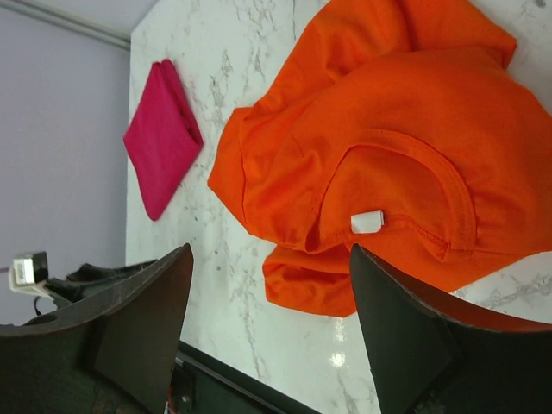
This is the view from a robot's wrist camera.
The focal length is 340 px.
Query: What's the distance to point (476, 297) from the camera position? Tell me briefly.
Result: 25.5cm.
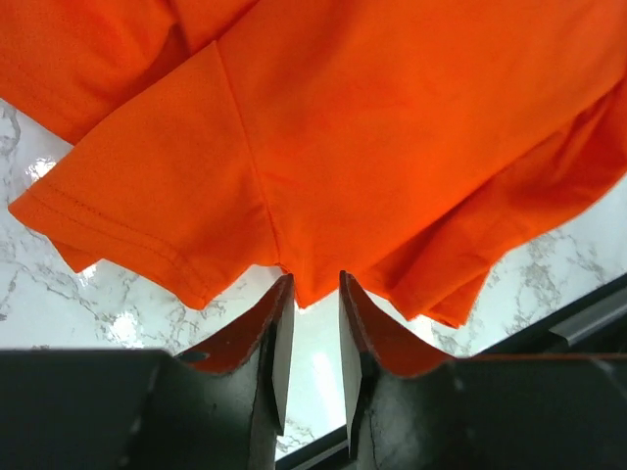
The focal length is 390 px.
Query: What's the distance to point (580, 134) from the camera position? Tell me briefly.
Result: 27.6cm.
